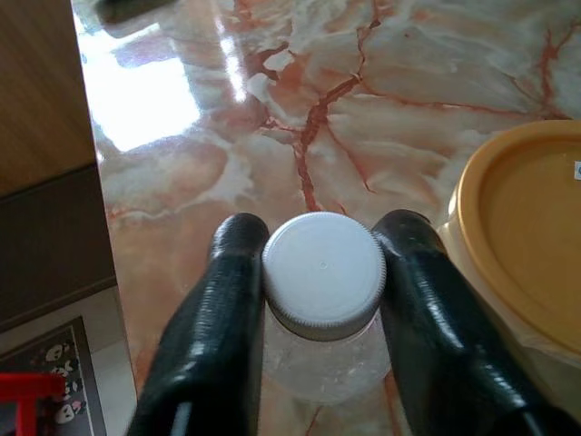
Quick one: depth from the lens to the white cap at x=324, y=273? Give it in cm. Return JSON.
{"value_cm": 8}
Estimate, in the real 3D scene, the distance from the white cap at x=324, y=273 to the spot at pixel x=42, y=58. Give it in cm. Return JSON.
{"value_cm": 115}
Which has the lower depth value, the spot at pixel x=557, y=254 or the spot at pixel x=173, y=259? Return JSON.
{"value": "spot at pixel x=557, y=254"}
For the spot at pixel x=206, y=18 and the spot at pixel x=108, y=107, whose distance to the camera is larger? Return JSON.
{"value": "spot at pixel x=206, y=18"}
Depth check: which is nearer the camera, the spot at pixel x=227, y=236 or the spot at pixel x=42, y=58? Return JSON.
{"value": "spot at pixel x=227, y=236"}
